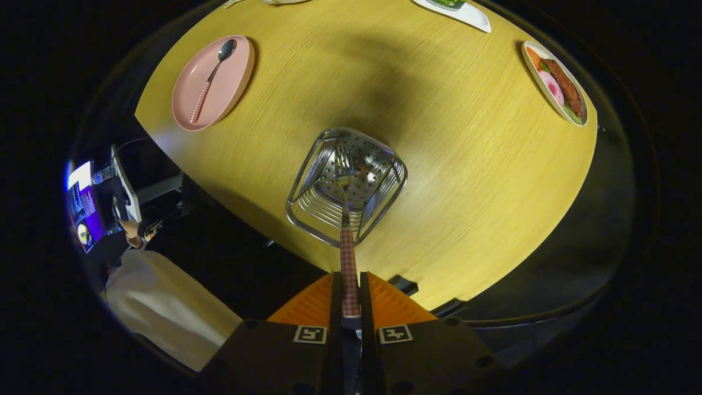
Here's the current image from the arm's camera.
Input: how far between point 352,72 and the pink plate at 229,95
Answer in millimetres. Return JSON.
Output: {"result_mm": 186}
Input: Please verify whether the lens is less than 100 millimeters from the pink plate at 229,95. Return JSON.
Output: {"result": false}
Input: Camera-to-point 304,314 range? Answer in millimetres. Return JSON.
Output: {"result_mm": 81}
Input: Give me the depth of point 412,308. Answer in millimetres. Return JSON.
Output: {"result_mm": 86}
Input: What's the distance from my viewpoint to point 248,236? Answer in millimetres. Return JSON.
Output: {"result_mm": 318}
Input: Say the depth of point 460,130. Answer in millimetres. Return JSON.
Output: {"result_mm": 198}
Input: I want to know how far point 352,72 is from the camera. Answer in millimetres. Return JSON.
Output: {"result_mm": 191}
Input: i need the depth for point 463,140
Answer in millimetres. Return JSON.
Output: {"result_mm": 202}
